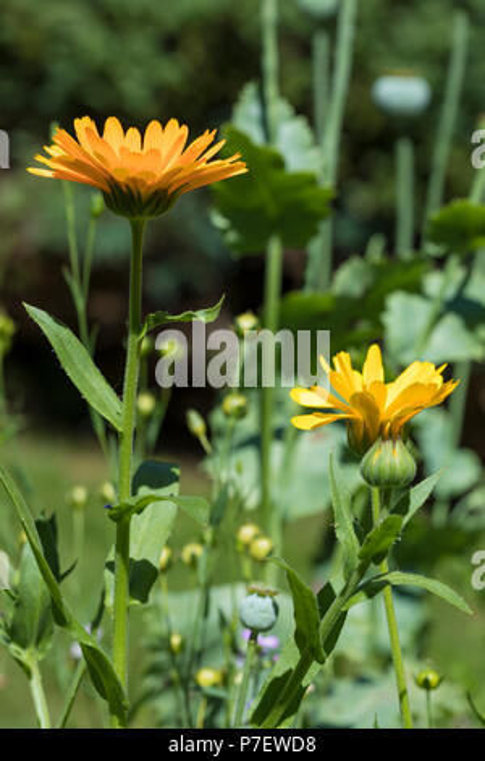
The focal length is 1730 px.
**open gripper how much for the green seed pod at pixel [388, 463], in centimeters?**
My estimate is 1.4 centimeters.

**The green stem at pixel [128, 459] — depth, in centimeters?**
49.0 centimeters, roughly.

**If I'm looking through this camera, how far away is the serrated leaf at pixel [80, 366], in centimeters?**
Estimated at 49.3 centimeters.

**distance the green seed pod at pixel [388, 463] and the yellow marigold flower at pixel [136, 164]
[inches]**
Estimated: 4.1 inches.

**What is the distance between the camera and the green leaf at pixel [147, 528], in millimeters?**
528 millimeters, roughly.

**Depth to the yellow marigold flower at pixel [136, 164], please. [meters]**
0.461 meters.

